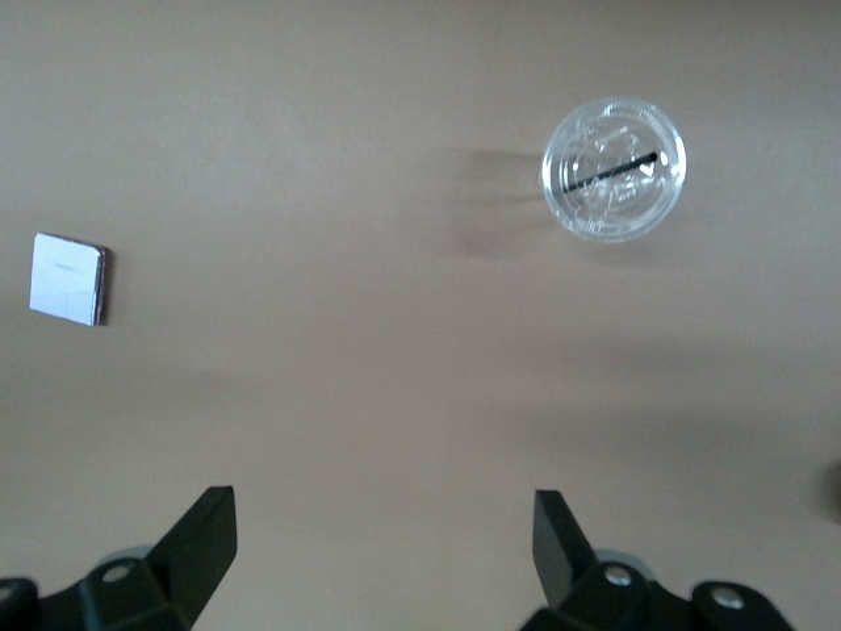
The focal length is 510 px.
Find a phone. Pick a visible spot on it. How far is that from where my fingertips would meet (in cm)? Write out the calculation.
Where the fingertips would meet: at (390, 502), depth: about 16.4 cm
Phone: at (66, 279), depth: about 54.3 cm
Forward = object depth - fingertip depth = 54.3 - 16.4 = 37.9 cm
Right of the fingertips: about -37.4 cm
Down from the fingertips: about -10.1 cm
Total distance = sqrt(forward^2 + right^2 + down^2) = sqrt(37.9^2 + (-37.4)^2 + (-10.1)^2) = 54.2 cm
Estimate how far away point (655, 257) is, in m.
0.496
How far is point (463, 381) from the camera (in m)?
0.534
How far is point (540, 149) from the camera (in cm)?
48.8
